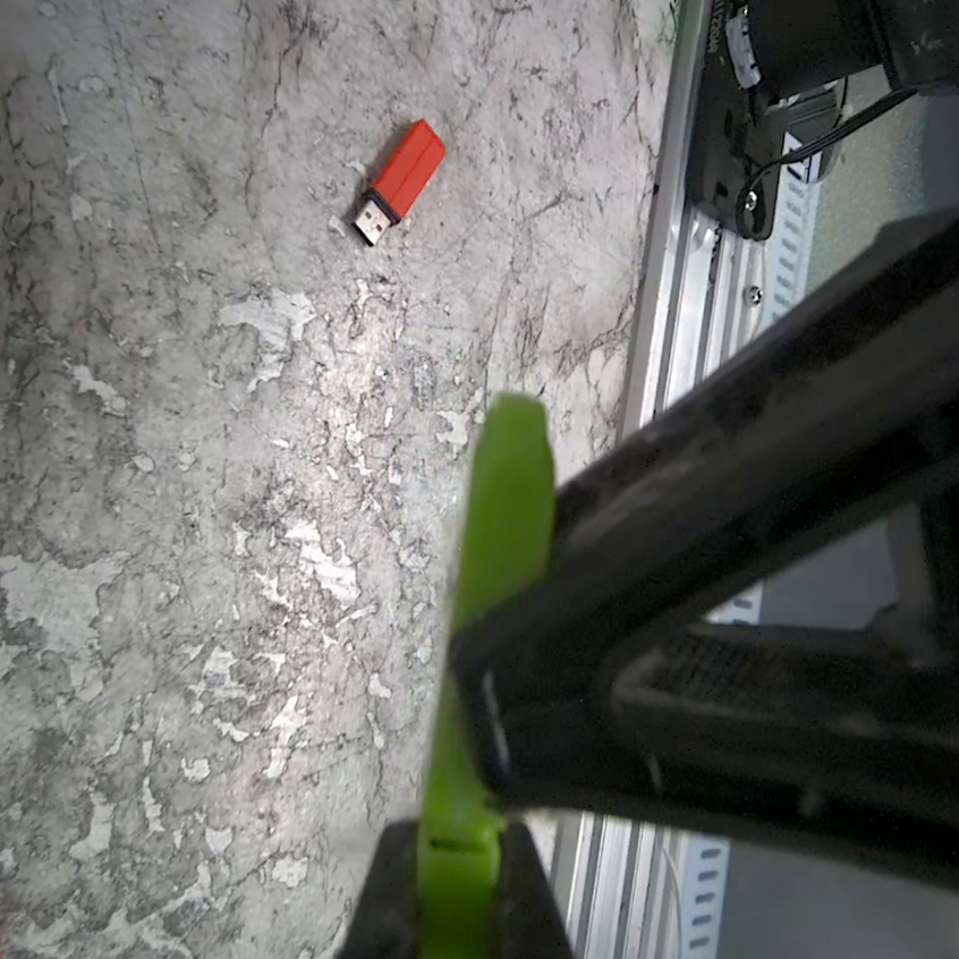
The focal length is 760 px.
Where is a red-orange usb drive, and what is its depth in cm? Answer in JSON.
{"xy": [418, 154], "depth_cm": 29.6}
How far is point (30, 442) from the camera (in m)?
0.224
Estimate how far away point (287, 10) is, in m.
0.271
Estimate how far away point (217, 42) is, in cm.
25.6
